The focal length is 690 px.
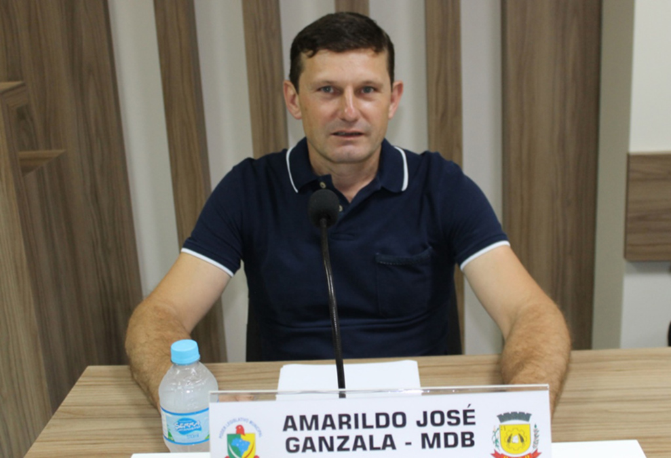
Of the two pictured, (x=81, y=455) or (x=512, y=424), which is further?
(x=81, y=455)

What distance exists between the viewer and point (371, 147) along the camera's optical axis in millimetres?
1491

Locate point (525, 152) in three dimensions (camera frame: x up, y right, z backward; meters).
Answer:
(0.22, 0.55, -1.99)

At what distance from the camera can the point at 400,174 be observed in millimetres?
1557

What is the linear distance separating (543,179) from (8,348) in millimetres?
1480

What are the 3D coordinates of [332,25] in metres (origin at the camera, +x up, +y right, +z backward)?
(0.44, -0.01, -1.49)

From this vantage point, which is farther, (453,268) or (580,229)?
(580,229)

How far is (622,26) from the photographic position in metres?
1.79

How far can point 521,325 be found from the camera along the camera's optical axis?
48.3 inches

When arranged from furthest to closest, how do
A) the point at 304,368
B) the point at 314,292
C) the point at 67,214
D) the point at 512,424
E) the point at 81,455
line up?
1. the point at 67,214
2. the point at 314,292
3. the point at 304,368
4. the point at 81,455
5. the point at 512,424

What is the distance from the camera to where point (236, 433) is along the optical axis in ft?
2.38

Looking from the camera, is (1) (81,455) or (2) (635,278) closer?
(1) (81,455)

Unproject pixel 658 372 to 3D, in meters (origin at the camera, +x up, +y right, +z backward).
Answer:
(-0.23, 0.53, -1.12)

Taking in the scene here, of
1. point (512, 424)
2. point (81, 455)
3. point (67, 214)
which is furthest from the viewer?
point (67, 214)

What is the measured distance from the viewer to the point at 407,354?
154 cm

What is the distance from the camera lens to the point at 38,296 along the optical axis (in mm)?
1576

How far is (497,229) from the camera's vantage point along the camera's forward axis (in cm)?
147

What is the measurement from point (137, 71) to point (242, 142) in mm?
370

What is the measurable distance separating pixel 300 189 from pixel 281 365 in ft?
1.61

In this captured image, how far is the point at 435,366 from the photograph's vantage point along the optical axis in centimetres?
116

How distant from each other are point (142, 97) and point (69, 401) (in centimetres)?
119

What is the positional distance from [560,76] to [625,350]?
3.23ft

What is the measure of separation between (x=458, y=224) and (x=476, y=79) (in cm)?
69
